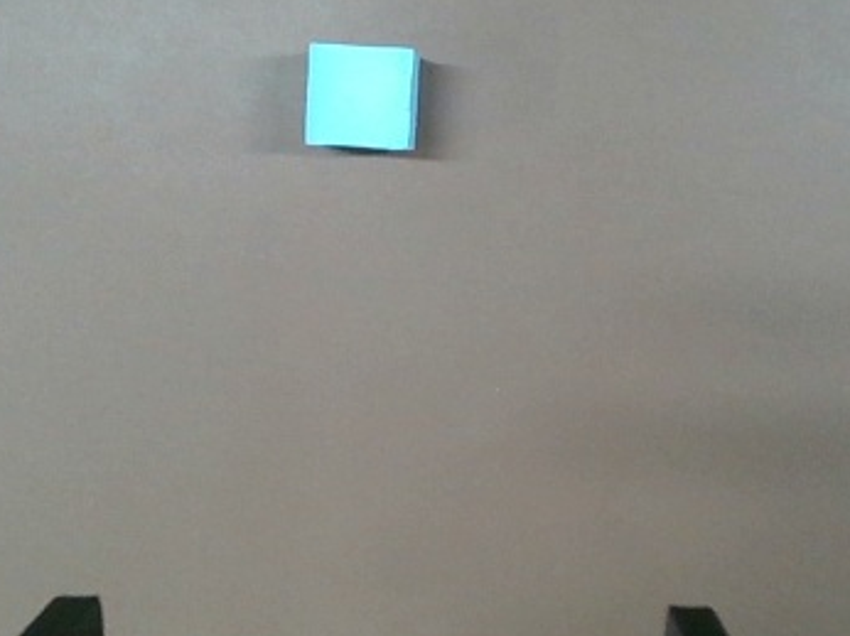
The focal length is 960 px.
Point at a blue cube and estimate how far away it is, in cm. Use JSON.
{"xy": [367, 101], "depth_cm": 54.5}
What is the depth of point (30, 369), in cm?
64.1
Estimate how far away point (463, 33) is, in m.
0.598
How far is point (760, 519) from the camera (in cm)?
63.7
